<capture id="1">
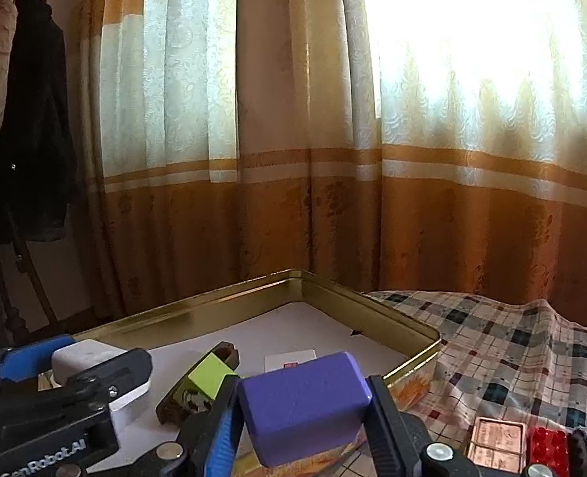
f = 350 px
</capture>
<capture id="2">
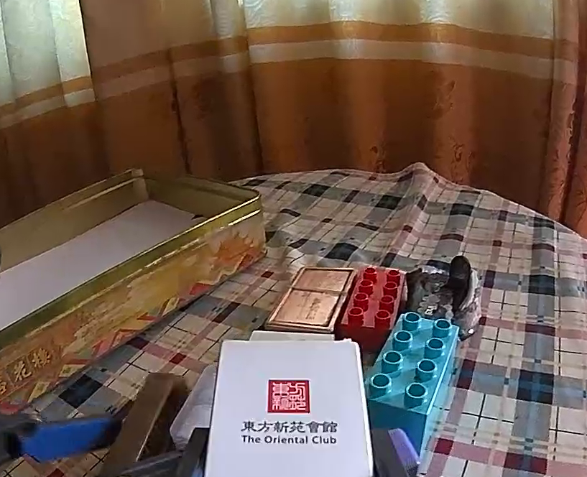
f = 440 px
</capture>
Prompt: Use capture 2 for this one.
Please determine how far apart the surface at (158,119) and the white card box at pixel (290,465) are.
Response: 32.8 inches.

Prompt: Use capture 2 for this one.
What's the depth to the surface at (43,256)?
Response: 15.2 inches.

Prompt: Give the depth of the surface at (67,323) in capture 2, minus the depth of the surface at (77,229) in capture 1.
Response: -49.4 inches.

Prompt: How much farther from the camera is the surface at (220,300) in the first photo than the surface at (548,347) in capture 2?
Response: 4.4 inches.

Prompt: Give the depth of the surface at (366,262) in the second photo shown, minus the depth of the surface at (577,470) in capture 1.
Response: 8.5 inches.

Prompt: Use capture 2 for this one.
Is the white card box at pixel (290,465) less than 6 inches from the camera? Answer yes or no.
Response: Yes.

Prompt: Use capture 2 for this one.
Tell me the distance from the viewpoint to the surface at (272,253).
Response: 14.6 inches.

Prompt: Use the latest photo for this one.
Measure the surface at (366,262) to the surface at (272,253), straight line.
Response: 3.2 inches.

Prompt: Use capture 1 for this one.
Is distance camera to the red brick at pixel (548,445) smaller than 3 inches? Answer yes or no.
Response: No.

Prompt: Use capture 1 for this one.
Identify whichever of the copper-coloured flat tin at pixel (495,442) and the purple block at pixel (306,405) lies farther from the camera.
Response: The copper-coloured flat tin.

